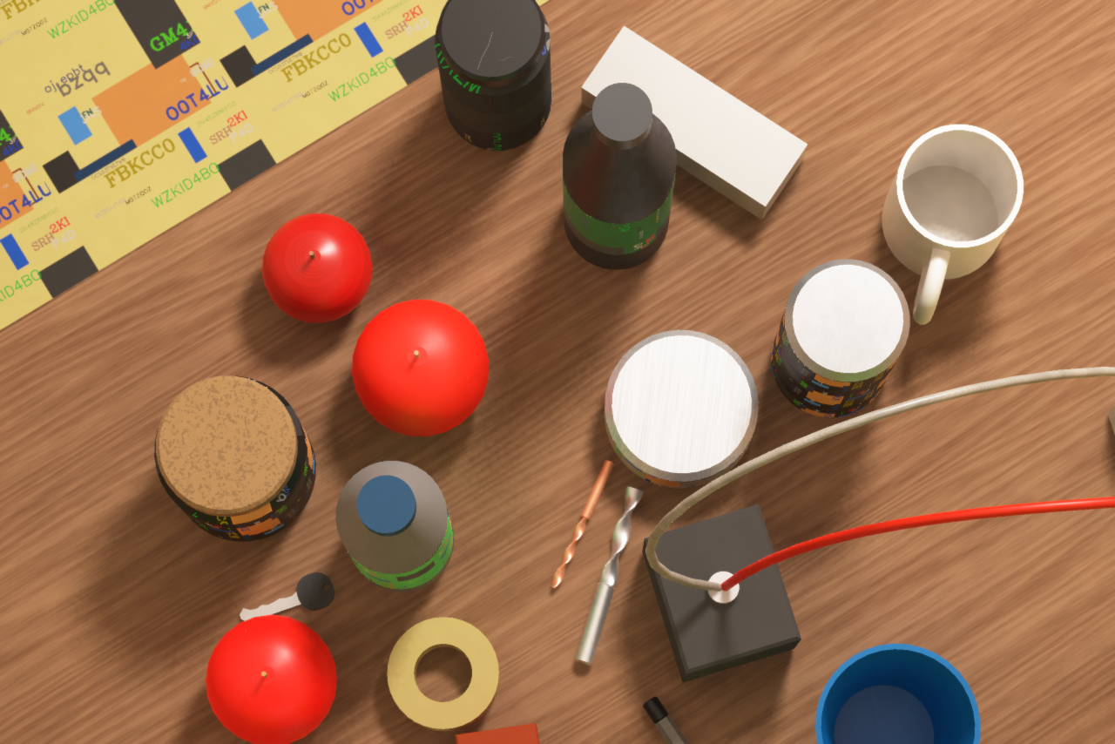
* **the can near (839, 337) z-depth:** 1.61 meters
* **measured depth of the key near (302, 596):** 1.71 meters
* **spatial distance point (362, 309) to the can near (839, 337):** 0.29 meters
